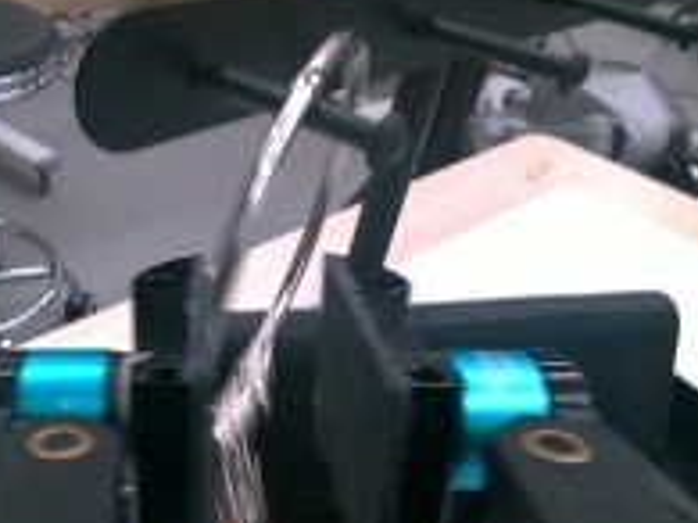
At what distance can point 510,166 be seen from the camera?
62.9 centimetres

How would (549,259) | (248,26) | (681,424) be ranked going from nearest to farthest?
(248,26) → (681,424) → (549,259)

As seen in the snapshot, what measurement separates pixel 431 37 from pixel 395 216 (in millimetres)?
70

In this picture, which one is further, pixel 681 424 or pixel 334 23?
pixel 681 424

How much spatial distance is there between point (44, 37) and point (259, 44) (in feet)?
3.023

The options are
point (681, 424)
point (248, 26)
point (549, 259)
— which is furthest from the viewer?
point (549, 259)

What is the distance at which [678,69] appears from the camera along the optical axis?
10.255 ft

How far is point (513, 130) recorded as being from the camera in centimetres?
205.1

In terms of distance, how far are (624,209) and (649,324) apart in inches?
11.45

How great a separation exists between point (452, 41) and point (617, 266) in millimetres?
346

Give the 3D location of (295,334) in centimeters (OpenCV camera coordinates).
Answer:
(-1.7, 2.2, 23.7)

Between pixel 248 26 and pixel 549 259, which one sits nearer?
pixel 248 26

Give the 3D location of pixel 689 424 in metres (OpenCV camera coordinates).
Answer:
(0.139, 0.069, 0.352)

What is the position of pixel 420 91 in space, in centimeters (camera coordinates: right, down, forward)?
(1.8, -4.7, 22.5)

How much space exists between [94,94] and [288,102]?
0.105ft

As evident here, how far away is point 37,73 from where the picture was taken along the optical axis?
3.036ft

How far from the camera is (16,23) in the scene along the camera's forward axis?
0.978 metres

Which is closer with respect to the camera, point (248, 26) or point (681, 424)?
point (248, 26)

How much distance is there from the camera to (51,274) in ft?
4.299

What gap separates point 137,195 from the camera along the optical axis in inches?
66.64

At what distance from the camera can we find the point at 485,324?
26.4 centimetres

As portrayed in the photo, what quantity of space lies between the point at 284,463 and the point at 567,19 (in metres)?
0.154

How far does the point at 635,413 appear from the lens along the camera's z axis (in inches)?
11.53
